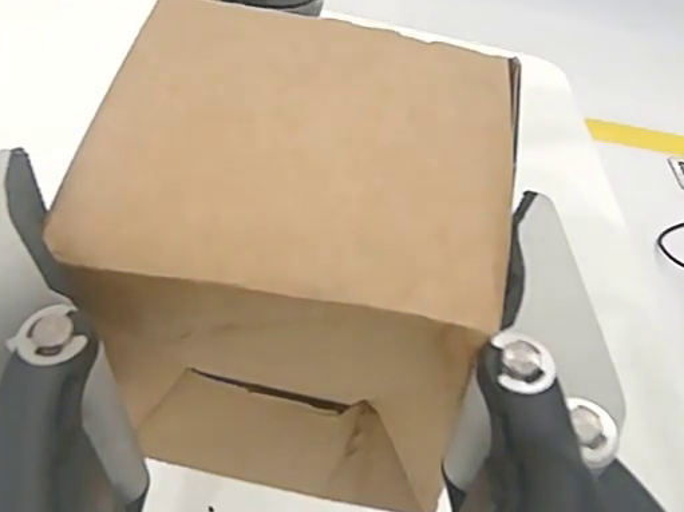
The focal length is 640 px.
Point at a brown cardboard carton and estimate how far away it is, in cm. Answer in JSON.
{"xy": [280, 222], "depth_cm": 10.9}
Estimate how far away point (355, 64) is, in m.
0.132
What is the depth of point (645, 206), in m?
1.502
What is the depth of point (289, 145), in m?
0.118
